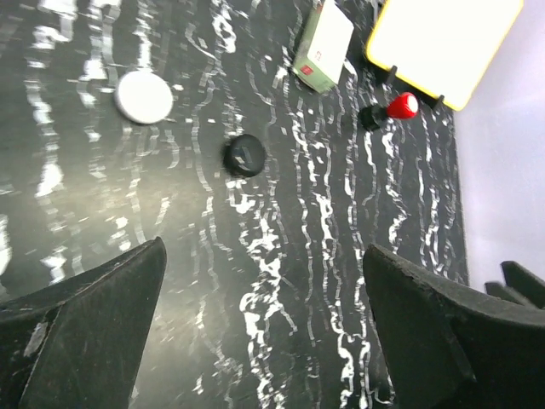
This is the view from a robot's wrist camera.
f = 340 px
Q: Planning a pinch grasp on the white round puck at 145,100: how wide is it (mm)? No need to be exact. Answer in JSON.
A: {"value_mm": 53}
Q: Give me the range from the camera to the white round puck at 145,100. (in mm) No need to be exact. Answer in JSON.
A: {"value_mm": 317}
